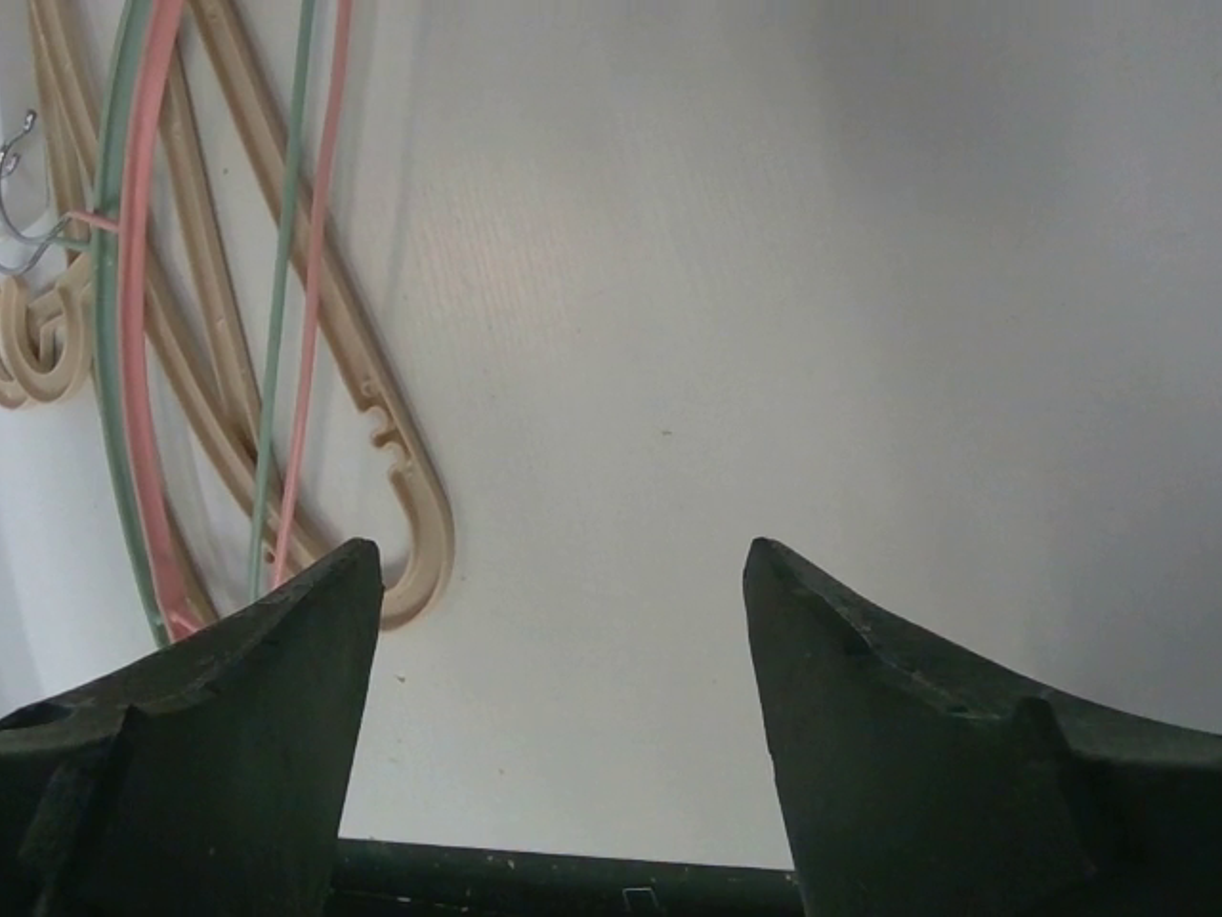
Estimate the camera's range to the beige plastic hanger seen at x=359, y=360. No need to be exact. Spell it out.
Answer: thirty-one centimetres
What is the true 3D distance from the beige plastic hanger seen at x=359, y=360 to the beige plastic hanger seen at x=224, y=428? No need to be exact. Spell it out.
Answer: eight centimetres
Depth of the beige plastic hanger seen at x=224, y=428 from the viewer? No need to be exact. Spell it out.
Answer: thirty-four centimetres
